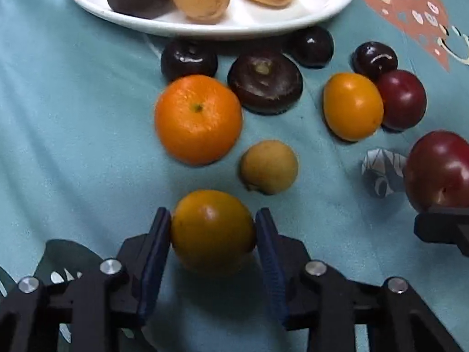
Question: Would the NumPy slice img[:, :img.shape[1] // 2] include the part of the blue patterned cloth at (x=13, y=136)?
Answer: Yes.

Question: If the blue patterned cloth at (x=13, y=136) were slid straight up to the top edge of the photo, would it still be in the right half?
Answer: No.

